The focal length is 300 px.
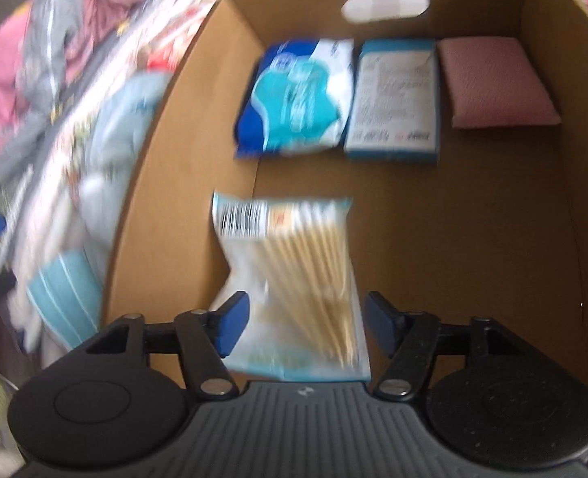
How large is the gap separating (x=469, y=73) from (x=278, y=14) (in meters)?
0.175

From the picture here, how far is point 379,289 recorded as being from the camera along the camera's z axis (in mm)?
196

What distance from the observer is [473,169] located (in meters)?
0.189

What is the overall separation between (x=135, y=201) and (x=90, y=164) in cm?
9.8

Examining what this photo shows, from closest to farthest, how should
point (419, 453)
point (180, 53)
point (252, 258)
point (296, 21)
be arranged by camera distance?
point (419, 453) < point (252, 258) < point (296, 21) < point (180, 53)

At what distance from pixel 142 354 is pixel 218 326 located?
0.105 feet

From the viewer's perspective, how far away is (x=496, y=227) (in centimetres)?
17.3

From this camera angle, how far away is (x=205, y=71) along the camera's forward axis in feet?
0.657

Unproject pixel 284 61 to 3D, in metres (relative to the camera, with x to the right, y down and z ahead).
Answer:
(-0.009, -0.152, 0.231)

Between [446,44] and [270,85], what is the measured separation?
0.535 ft

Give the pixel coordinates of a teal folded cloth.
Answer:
[66, 296]

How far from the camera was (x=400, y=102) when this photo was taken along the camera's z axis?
21.1 centimetres

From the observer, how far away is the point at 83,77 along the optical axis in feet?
1.808

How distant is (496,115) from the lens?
6.77 inches

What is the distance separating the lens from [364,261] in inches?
8.12

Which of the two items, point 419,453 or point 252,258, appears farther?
point 252,258

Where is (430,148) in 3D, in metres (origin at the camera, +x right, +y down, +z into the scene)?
(0.095, -0.063, 0.192)

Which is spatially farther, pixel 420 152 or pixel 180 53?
pixel 180 53
